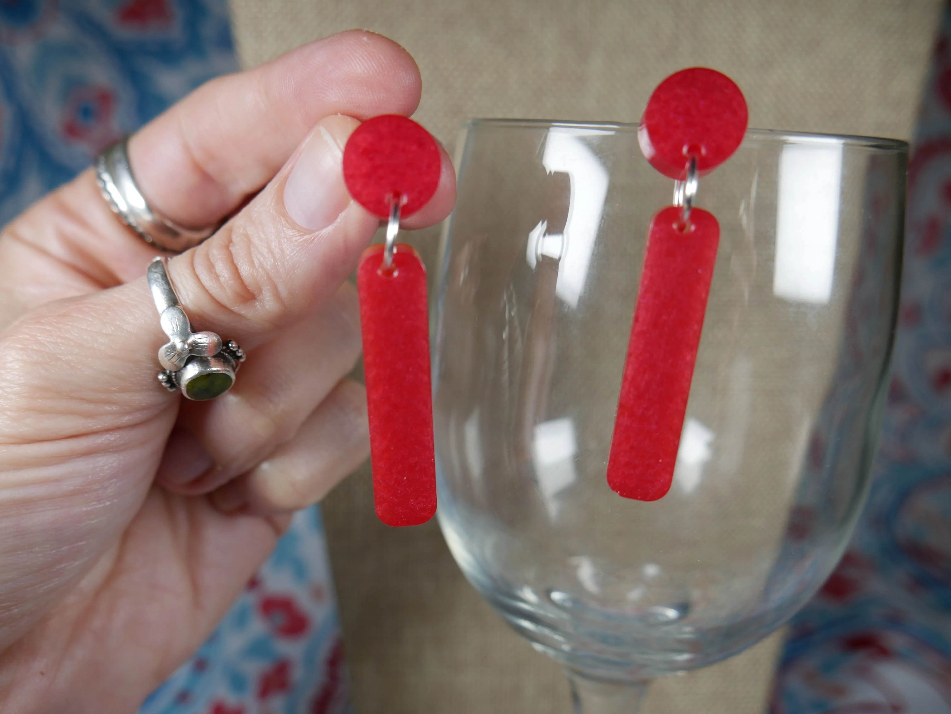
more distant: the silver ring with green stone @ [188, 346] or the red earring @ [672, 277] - The silver ring with green stone.
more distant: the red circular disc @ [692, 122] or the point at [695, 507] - The point at [695, 507].
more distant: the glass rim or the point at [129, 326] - The point at [129, 326].
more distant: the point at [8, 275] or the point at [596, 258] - The point at [8, 275].
